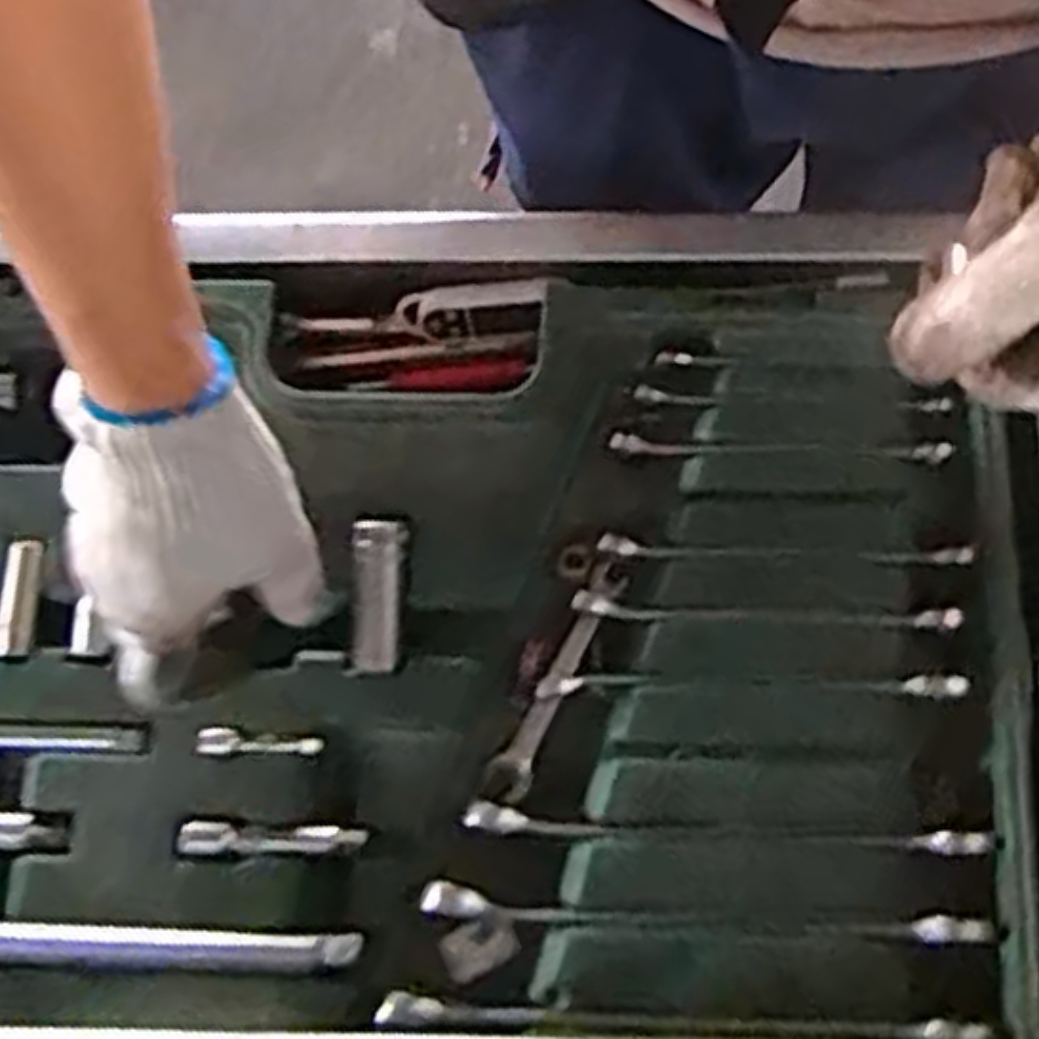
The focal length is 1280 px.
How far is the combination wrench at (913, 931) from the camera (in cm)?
57.7
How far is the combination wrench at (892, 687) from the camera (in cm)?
60.5
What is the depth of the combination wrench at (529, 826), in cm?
58.7
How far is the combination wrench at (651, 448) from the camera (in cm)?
60.2
